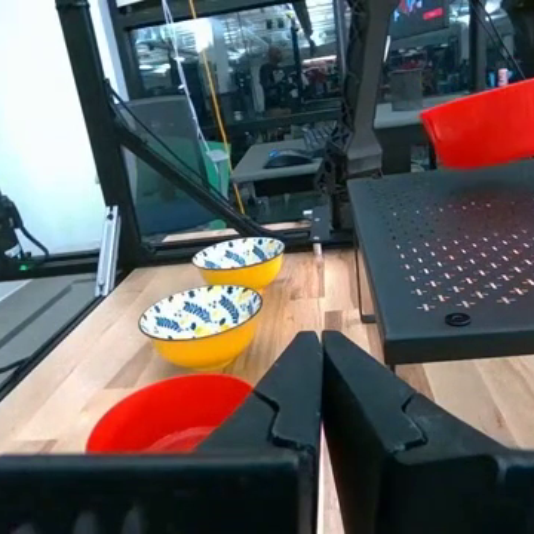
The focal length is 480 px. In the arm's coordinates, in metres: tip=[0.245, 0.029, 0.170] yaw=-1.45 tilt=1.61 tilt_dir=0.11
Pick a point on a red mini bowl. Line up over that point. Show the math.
Red mini bowl: pixel (160, 422)
Spot straight below the gripper: (343, 487)
Offset right in the picture ≈ -0.128 m
Offset up in the picture ≈ 0.221 m
Picture right, in the arm's axes = (cos(yaw), sin(yaw)) = (cos(-1.45), sin(-1.45)) = (0.121, -0.993)
Picture up, in the arm's axes = (-sin(yaw), cos(yaw)) = (0.993, 0.121)
Move = offset right × picture right + offset up × picture up = -0.128 × (0.121, -0.993) + 0.221 × (0.993, 0.121) = (0.204, 0.154) m
Target = tip + move = (0.245, 0.029) + (0.204, 0.154) = (0.449, 0.183) m
Length of the move = √(0.204² + 0.154²) = 0.256 m
Lined up to begin with (within 0.02 m)? 0.256 ≥ 0.02, so no
